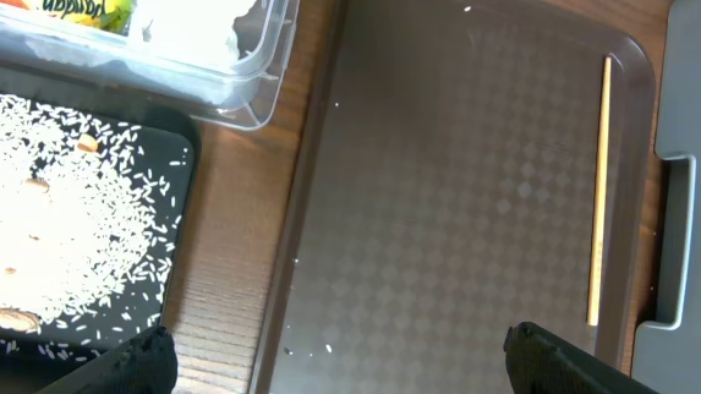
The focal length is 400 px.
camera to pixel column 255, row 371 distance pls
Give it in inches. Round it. around 11 in
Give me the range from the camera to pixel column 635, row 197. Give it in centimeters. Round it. around 37 cm
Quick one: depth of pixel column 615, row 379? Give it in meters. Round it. around 0.06 m
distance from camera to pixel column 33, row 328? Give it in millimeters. around 250 mm
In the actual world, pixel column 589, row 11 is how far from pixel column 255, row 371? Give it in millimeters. around 426 mm
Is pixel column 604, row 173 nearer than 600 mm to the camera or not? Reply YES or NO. YES
